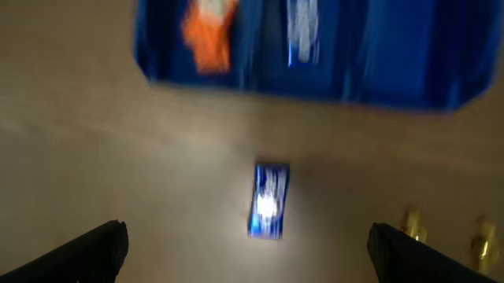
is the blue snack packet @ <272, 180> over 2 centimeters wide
Yes.

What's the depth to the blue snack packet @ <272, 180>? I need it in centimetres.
Roughly 27.2 centimeters.

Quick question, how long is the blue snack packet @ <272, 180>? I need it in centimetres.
Roughly 8.1 centimeters.

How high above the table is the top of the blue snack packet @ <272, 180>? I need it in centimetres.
Roughly 2.6 centimeters.

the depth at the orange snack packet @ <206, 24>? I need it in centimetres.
Roughly 24.1 centimeters.

